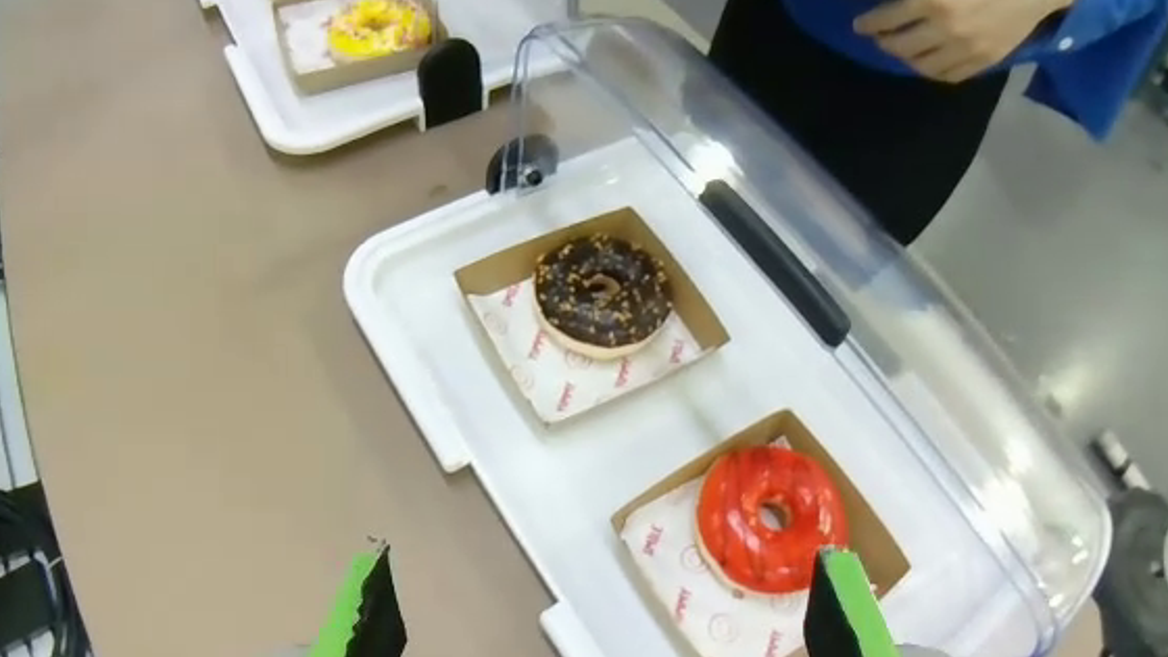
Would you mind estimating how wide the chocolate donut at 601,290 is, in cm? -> 9.0 cm
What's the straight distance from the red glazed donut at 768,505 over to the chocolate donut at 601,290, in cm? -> 17.8 cm
